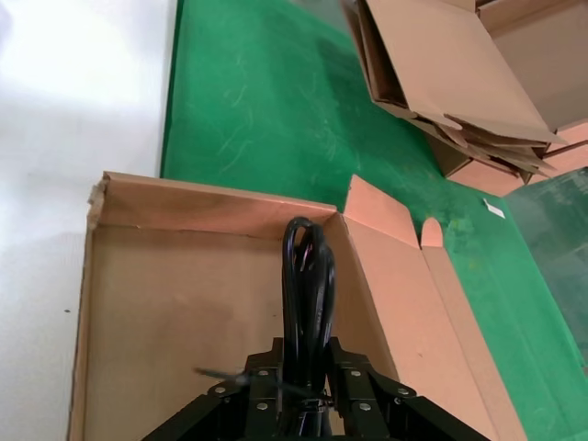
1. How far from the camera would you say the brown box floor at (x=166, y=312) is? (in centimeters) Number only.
23.3
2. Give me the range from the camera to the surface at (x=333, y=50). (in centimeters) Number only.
58.1
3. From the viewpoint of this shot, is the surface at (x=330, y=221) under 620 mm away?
Yes
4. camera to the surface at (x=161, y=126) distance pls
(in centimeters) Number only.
33.1
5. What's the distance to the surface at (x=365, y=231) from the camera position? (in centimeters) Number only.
32.0
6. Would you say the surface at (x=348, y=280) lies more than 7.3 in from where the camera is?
Yes
